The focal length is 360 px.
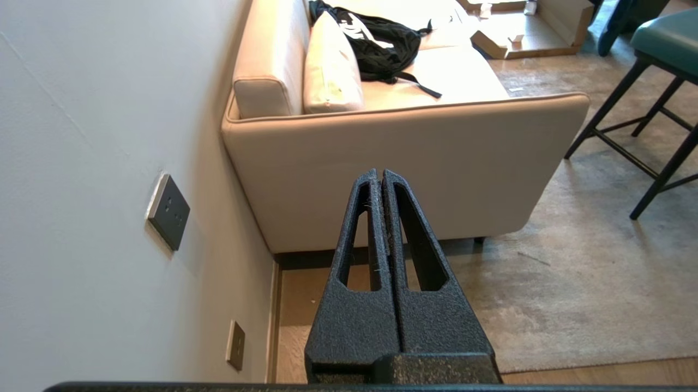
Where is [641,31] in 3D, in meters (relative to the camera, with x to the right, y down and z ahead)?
(0.942, -0.554, 1.135)

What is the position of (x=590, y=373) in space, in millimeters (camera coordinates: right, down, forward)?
(714, 501, 1040)

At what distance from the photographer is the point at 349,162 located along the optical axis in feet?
2.854

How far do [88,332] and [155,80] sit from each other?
353 mm

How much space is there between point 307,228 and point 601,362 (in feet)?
3.157

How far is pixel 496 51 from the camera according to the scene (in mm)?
2085

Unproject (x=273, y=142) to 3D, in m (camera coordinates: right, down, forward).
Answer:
(-0.167, -0.136, 0.800)

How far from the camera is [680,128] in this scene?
1.665 m

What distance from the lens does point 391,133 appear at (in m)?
0.811

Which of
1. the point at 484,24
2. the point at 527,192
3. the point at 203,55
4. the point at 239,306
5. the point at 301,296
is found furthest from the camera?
the point at 484,24

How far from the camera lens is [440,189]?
38.45 inches

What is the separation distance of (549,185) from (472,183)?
733mm

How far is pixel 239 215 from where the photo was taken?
0.886 m

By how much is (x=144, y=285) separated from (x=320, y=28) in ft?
3.130

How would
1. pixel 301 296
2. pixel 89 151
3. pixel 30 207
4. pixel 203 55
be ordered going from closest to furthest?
pixel 30 207 < pixel 89 151 < pixel 203 55 < pixel 301 296

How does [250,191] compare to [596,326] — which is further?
[596,326]

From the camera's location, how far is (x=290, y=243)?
112.3cm

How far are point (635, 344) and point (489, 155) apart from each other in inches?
30.83

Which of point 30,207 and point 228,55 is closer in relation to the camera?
point 30,207

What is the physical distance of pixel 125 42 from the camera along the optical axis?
0.449 m

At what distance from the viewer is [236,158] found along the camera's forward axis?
82.6cm

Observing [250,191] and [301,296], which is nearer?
[250,191]

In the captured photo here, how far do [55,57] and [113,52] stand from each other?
3.83 inches
